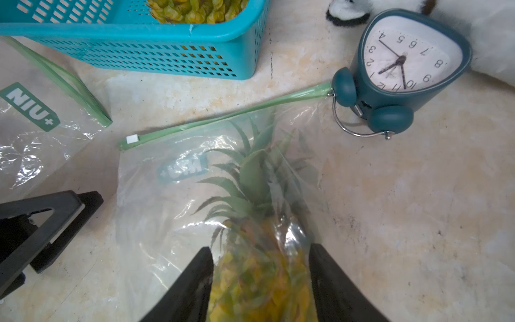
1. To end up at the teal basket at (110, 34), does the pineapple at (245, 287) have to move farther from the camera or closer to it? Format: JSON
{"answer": "farther"}
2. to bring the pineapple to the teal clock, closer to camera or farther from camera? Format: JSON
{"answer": "farther"}
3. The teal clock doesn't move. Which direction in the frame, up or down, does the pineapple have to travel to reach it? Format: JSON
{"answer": "up"}
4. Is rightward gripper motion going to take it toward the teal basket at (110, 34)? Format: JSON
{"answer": false}
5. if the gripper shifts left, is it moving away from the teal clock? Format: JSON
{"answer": true}
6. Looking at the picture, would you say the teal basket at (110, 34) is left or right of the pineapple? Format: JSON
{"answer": "left"}
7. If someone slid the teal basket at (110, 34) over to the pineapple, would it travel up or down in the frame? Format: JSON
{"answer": "down"}
